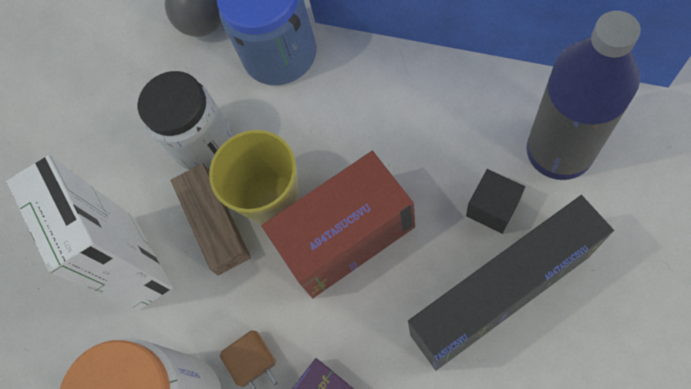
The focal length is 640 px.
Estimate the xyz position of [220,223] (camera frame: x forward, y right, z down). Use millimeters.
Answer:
(629, -122, 28)

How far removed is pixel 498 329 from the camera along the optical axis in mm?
590

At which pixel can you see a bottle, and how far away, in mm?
[585,98], 493 mm

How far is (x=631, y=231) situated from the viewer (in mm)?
607

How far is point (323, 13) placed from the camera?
27.83 inches

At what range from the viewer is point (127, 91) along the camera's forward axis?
72.8 cm

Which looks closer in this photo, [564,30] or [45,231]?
[45,231]

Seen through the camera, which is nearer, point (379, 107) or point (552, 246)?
point (552, 246)

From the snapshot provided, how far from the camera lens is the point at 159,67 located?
0.734 metres

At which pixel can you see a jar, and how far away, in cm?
[183, 118], 59.3 cm

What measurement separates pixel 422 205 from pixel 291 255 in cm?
15.3

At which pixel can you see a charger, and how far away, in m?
(248,360), 0.586 m

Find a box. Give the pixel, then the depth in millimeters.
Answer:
[508, 282], 514 millimeters

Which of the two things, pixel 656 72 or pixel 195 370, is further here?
pixel 656 72

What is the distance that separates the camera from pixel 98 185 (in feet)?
2.266

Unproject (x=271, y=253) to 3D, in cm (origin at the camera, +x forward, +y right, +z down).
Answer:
(64.1, -7.4, 5.9)

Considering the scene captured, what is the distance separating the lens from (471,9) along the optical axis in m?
0.626

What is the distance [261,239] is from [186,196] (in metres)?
0.086

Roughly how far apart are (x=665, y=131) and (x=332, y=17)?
1.193 ft

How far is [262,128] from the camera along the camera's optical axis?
2.267ft

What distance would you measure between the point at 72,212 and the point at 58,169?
0.151 feet
